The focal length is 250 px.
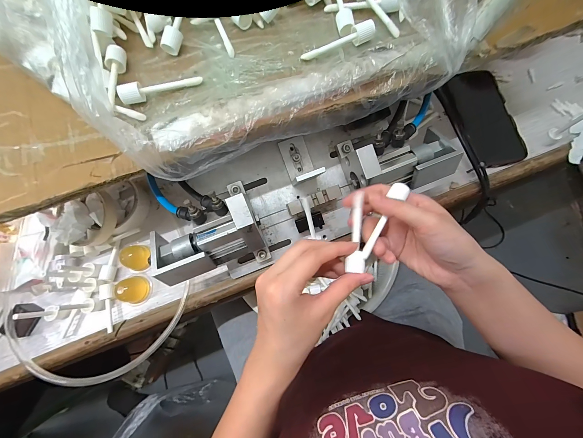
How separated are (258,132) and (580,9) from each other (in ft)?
1.211

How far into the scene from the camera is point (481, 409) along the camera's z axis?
0.179 m

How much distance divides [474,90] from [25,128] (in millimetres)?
660

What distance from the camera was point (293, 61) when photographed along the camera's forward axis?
0.906 ft

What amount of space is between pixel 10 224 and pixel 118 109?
0.936 ft

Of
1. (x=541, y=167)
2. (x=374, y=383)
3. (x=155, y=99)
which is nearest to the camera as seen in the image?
(x=374, y=383)

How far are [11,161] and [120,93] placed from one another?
13.5cm

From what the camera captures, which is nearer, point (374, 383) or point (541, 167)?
point (374, 383)

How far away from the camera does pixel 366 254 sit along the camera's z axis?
0.231 metres

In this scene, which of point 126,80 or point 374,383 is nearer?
point 374,383

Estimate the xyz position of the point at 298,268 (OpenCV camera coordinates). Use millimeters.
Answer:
(5, 40, 204)

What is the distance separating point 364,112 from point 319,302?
0.201 metres

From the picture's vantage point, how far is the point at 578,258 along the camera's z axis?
3.631 ft

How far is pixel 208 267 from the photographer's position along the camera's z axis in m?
0.299

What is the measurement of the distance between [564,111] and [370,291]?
1.486 ft

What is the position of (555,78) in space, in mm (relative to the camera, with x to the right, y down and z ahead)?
(459, -245, 440)

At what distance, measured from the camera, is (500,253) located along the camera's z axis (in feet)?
3.719

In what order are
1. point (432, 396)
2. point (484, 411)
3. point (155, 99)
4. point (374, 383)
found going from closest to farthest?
1. point (484, 411)
2. point (432, 396)
3. point (374, 383)
4. point (155, 99)

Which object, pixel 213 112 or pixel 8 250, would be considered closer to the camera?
pixel 213 112

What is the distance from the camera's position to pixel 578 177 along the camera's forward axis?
1176 millimetres

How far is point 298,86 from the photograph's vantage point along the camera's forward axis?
0.247 meters

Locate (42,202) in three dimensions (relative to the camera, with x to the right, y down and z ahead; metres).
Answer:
(-0.243, -0.016, 0.247)

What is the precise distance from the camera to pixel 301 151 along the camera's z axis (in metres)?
0.342
